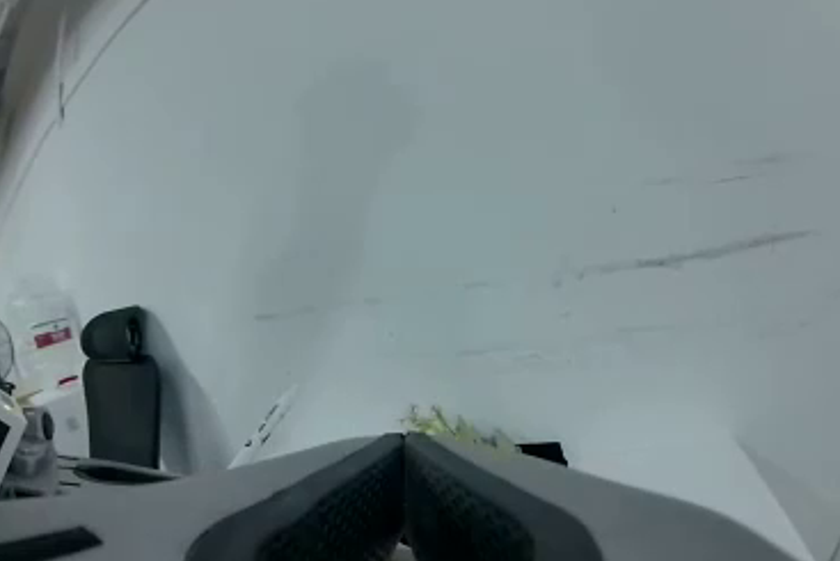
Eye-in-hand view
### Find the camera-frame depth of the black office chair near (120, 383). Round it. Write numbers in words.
Eighty-eight centimetres

